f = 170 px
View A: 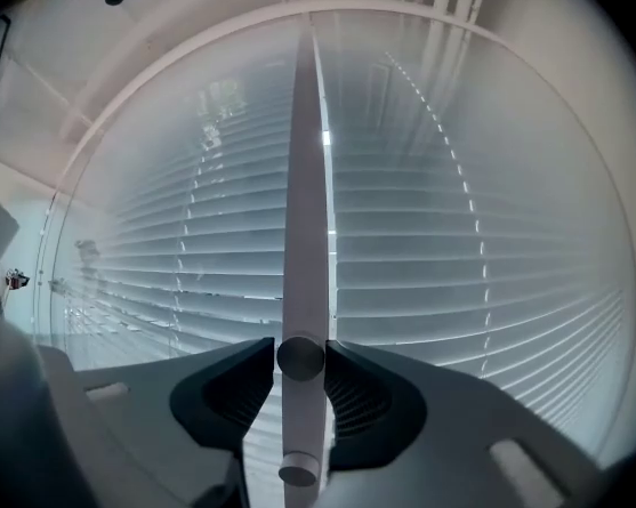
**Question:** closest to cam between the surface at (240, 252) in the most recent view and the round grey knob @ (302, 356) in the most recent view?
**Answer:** The round grey knob @ (302, 356) in the most recent view

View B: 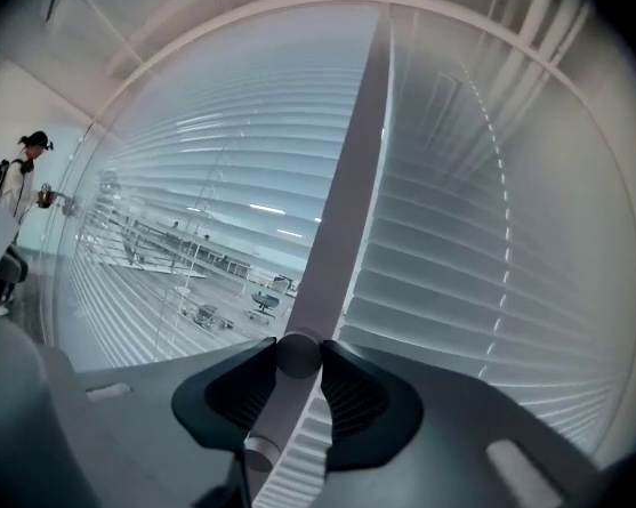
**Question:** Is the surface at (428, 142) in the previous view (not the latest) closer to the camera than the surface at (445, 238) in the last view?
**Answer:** No

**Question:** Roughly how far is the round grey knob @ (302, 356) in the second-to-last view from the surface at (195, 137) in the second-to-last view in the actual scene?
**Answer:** 38.2 centimeters

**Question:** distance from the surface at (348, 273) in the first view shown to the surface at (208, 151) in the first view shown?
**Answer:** 28.2 centimeters

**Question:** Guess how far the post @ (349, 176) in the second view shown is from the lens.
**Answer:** 11.6 centimeters

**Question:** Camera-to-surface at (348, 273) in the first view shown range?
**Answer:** 15.5 centimeters

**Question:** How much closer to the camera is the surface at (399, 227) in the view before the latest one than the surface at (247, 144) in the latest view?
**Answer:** 4.4 centimeters

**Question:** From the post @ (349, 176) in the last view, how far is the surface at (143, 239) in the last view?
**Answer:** 33.4 centimeters

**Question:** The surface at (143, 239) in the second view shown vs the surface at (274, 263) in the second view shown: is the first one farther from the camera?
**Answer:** Yes

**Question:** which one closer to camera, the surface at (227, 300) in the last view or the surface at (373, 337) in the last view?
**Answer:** The surface at (373, 337) in the last view

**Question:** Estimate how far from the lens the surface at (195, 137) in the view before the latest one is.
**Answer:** 24.1 centimeters

